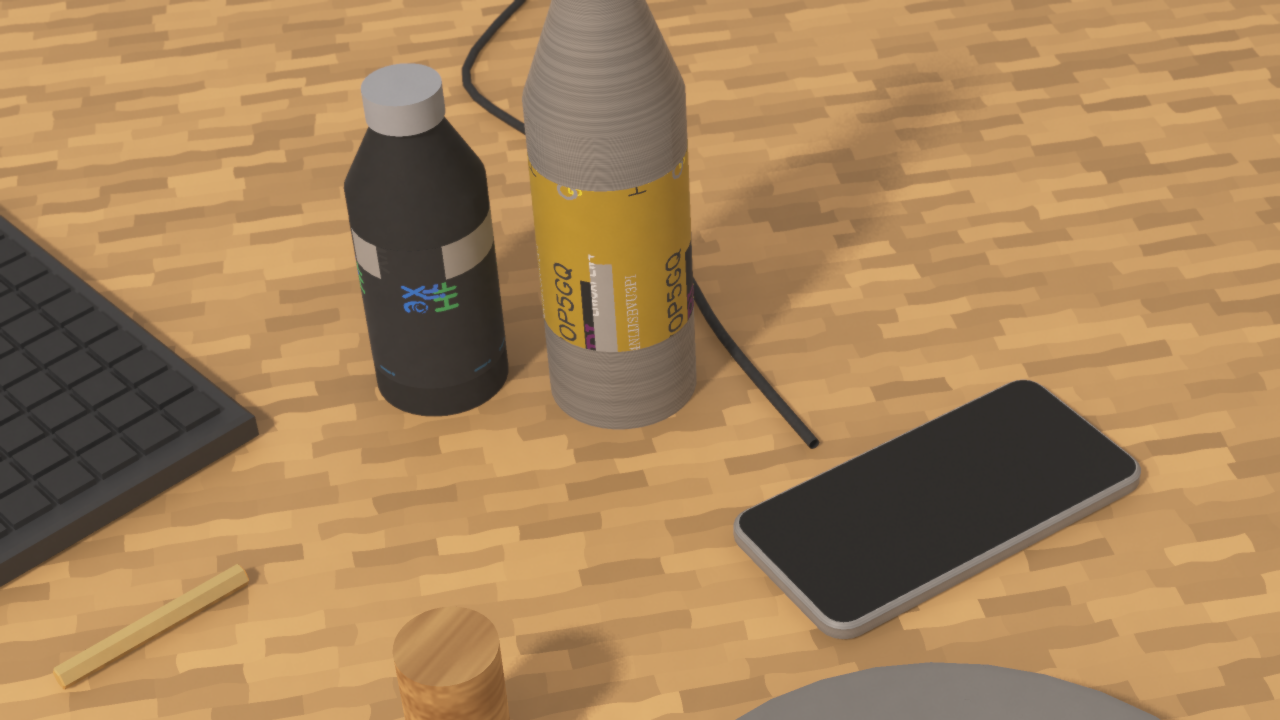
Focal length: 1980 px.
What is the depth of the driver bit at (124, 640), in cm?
69.7
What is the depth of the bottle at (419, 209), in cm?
81.7
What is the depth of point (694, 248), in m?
0.880
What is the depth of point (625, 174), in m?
0.712
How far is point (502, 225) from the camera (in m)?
0.900
